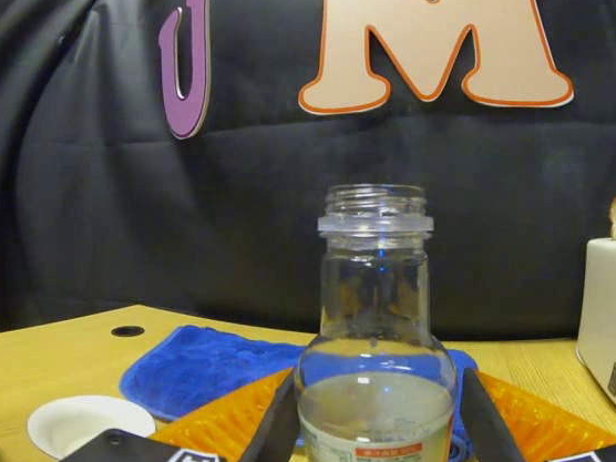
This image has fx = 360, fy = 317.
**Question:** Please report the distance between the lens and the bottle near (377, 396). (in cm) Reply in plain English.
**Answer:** The estimated depth of the bottle near (377, 396) from the camera is 10.7 centimetres.

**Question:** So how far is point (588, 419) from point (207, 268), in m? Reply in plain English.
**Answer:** The vector from point (588, 419) to point (207, 268) has a length of 0.578 metres.

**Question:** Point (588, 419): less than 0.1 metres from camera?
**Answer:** No

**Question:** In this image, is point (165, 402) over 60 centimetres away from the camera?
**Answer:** No

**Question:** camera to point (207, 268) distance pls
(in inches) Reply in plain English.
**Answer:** The camera sees point (207, 268) at a depth of 23.2 inches.

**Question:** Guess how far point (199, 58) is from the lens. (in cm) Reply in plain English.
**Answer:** Point (199, 58) lies at roughly 43.7 centimetres from the camera.

